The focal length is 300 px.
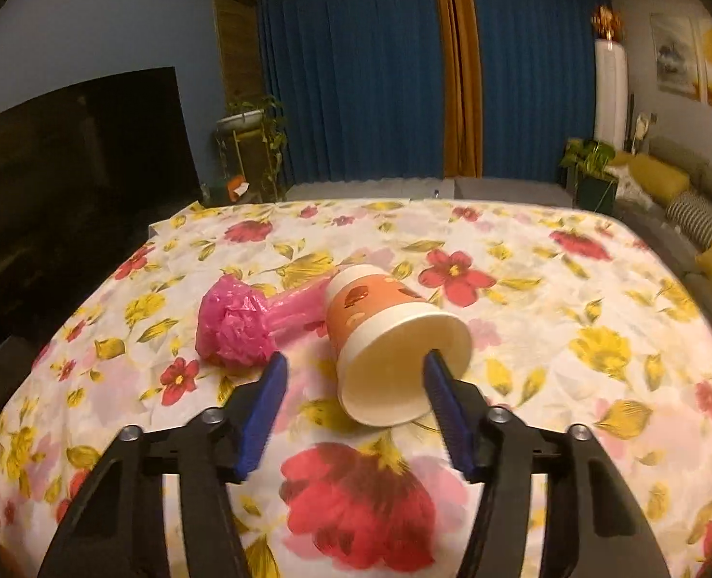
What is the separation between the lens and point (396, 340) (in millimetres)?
122

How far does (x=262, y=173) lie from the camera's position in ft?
5.781

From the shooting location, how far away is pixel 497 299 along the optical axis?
22.4 centimetres

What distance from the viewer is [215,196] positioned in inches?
58.53

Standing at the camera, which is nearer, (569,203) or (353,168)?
(569,203)

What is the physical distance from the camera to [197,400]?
0.171 m

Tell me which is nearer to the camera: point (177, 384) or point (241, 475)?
point (241, 475)

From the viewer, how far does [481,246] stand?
0.955 feet

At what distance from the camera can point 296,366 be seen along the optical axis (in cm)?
19.2

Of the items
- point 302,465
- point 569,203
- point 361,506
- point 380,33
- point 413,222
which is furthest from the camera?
point 380,33

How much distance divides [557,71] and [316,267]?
123.50 inches

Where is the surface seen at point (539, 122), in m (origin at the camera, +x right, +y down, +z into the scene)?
(1.737, -1.567, 2.085)

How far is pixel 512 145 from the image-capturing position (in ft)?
7.527

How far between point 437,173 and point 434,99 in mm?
721

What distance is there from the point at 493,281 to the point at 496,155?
276.9 cm

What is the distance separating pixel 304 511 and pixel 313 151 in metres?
2.969

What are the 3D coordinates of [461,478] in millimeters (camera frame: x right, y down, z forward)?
(53, 95, 121)

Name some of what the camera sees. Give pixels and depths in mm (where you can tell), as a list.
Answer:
- flowered cloth (572,318): 195 mm
- paper cup (394,347): 123 mm
- dark television screen (66,164)
- crumpled pink plastic bag (245,322): 171 mm
